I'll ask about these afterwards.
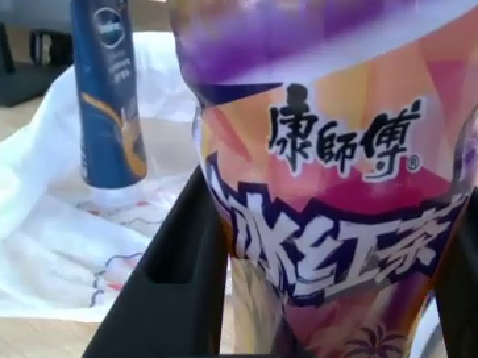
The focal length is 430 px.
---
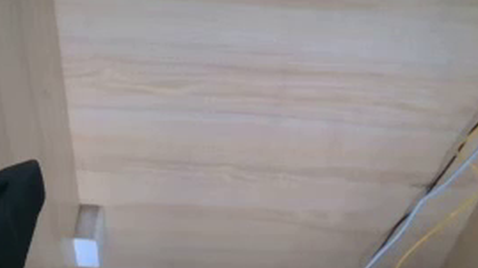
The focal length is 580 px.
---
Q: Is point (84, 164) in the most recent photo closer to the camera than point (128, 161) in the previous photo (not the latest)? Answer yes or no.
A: no
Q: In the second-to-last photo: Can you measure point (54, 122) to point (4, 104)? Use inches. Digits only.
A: 12.6
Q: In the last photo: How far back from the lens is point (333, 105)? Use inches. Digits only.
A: 38.1
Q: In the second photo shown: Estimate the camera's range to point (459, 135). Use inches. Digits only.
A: 40.3
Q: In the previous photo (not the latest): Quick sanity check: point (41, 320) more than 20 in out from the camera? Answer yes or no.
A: no
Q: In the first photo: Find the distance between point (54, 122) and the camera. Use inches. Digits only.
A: 17.1
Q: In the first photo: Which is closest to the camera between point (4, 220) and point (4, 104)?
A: point (4, 220)
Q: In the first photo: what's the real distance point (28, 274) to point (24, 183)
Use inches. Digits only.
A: 3.7
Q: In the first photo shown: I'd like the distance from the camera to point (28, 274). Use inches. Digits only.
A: 13.5
